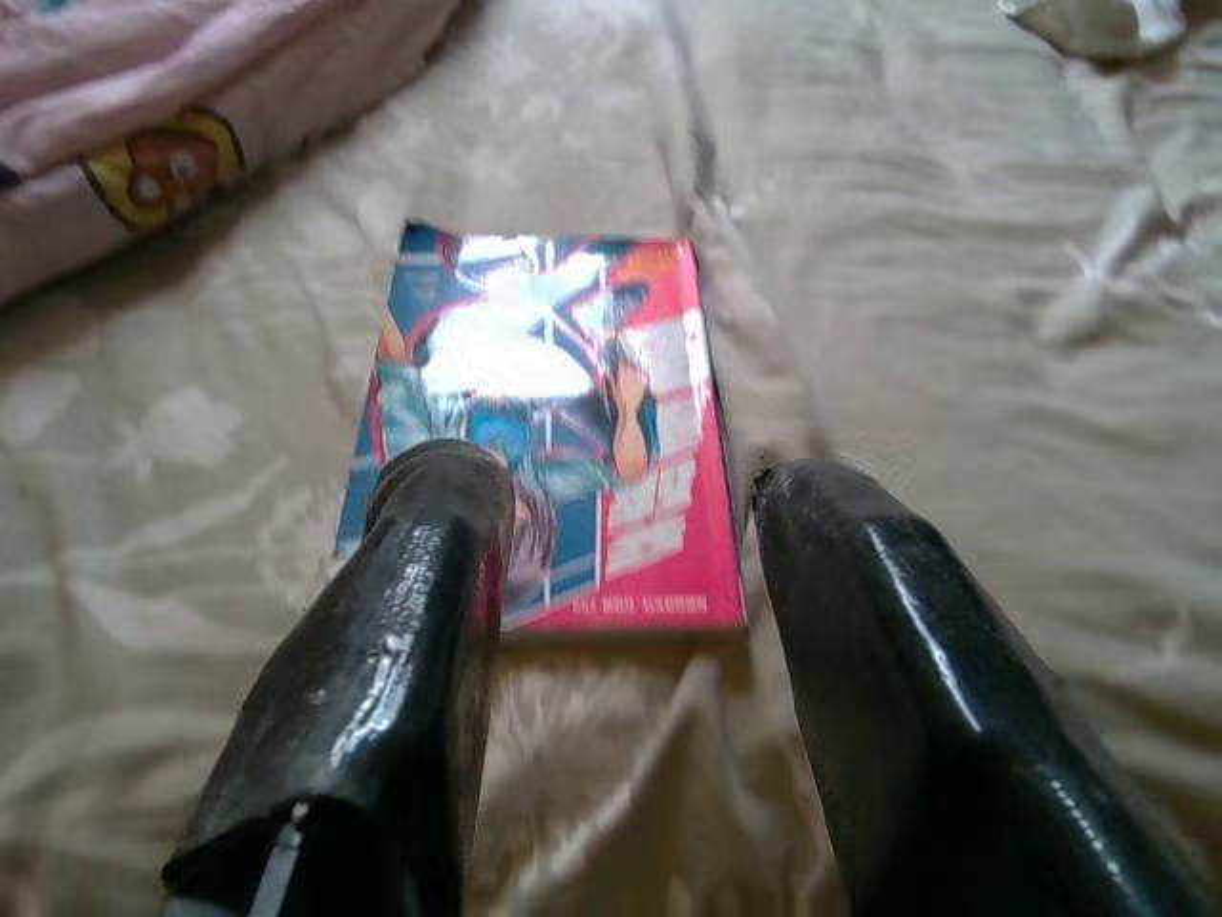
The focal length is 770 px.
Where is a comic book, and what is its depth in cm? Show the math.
Location: (548, 352)
Edges: (362, 422), (720, 443)
Span in the image = √((720 − 362)² + (443 − 422)²) = 359 px
Physical span ≈ 12.8 cm
Depth = focal length × physical span ÷ span in the image = 770 × 12.8 ÷ 359 = 27.5 cm
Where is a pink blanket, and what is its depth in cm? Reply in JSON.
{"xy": [138, 104], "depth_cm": 30.3}
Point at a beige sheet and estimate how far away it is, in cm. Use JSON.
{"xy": [957, 224], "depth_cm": 38.6}
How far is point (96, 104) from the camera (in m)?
0.297
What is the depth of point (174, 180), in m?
0.316
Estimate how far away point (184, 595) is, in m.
0.241
